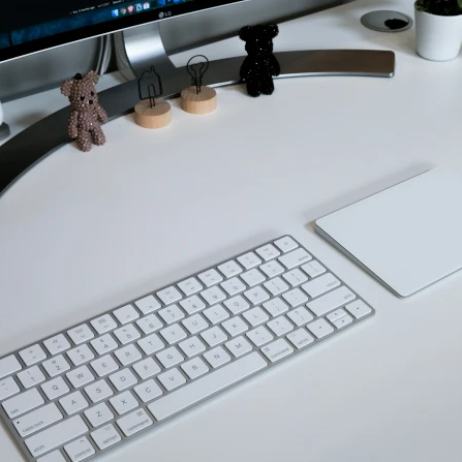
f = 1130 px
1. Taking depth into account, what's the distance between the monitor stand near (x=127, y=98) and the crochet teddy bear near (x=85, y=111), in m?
0.079 m.
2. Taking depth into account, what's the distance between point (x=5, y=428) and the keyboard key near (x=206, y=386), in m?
0.147 m.
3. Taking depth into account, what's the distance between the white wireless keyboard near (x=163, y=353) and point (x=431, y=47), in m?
0.504 m.
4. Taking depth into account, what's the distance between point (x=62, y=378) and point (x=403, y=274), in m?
0.287 m.
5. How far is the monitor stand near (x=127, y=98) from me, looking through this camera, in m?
1.088 m.
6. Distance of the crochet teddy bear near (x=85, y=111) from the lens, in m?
1.019 m.
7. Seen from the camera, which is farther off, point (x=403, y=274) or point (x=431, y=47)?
Point (x=431, y=47).
